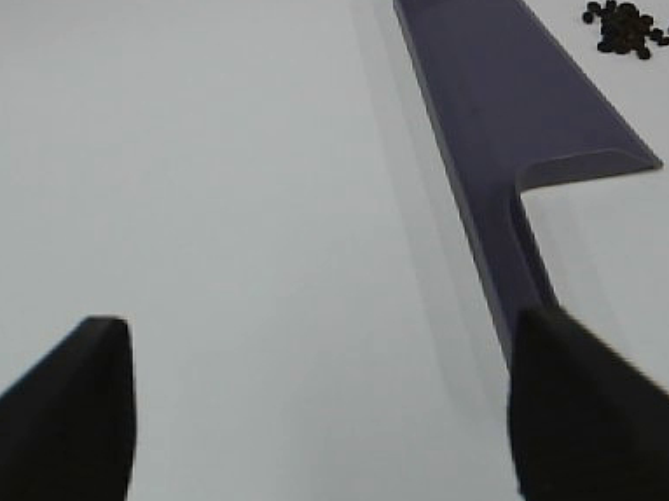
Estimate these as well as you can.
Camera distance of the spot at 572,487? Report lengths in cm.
10.2

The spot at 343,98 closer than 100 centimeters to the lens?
yes

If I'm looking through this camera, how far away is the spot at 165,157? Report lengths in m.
0.510

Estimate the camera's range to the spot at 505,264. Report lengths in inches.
17.7

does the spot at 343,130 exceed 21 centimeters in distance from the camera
yes

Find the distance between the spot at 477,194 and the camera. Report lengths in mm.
480

